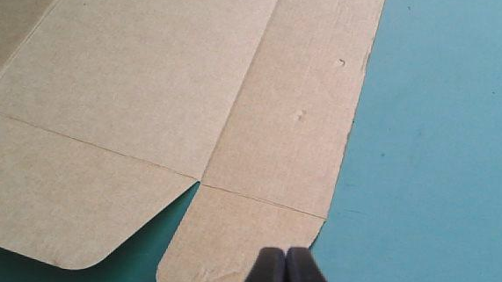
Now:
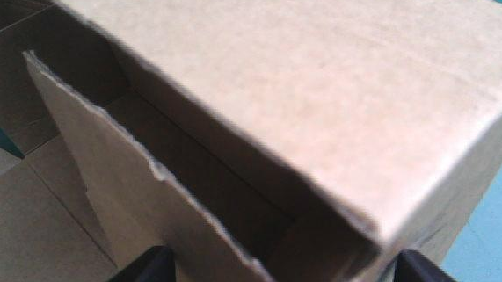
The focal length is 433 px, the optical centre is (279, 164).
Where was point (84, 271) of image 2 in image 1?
out of view
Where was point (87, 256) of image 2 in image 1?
out of view
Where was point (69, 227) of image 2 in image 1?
out of view
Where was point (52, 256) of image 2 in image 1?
out of view
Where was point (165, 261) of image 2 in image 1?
on the gripper
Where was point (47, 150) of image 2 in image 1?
out of view
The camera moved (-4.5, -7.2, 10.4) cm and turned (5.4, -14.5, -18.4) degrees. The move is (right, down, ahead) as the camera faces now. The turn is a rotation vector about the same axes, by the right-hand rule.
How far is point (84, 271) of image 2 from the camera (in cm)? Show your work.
Match in image 1: out of view, so can't triangulate
Depth ≈ 26.5 cm
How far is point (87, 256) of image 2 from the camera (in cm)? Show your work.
Match in image 1: out of view, so can't triangulate
Depth ≈ 27.1 cm
